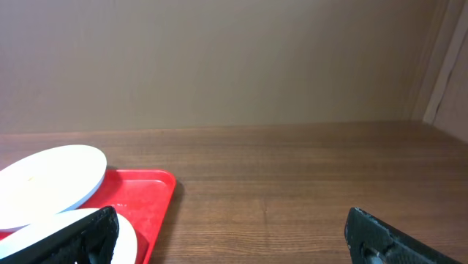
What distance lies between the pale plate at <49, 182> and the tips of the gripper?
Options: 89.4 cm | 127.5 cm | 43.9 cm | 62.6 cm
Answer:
43.9 cm
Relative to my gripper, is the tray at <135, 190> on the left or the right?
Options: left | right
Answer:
left
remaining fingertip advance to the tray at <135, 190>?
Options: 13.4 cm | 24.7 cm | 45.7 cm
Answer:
24.7 cm
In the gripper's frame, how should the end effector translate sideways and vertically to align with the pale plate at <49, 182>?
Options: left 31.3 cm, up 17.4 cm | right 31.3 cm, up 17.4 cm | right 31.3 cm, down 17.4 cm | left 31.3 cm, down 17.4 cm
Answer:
left 31.3 cm, down 17.4 cm
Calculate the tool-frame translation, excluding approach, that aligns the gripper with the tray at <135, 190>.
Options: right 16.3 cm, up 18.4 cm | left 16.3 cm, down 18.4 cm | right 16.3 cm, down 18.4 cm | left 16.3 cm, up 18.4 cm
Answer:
left 16.3 cm, down 18.4 cm
